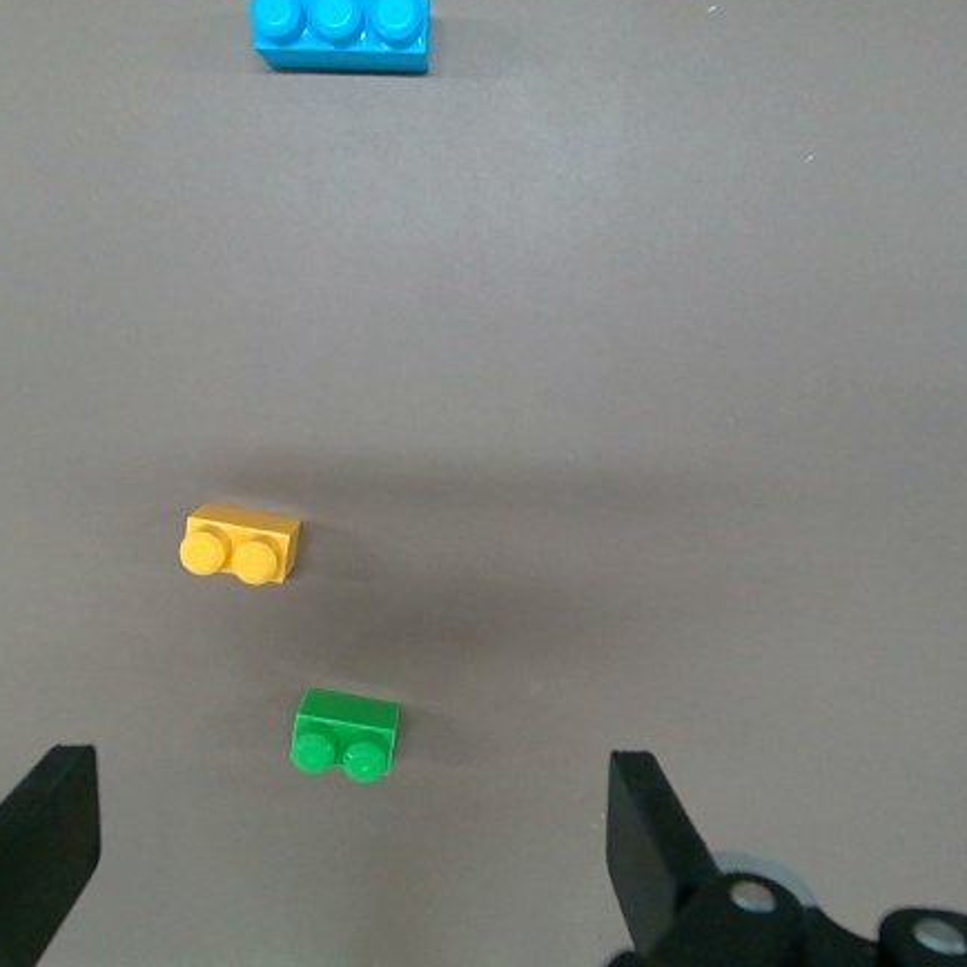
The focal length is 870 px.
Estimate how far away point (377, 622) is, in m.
0.558
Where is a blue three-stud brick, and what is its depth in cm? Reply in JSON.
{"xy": [333, 30], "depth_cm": 45.3}
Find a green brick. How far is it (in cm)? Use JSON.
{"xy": [344, 731], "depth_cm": 52.9}
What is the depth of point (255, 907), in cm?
60.0
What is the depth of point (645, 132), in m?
0.500
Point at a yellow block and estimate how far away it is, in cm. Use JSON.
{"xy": [239, 542], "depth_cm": 51.1}
